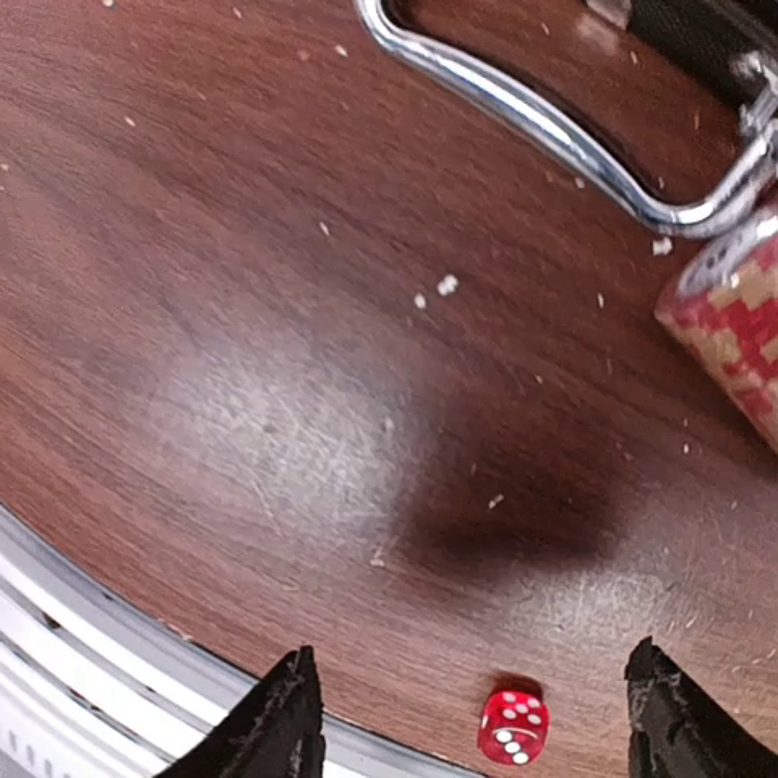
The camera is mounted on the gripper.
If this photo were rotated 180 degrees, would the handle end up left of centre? Yes.
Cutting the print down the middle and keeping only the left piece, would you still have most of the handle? No.
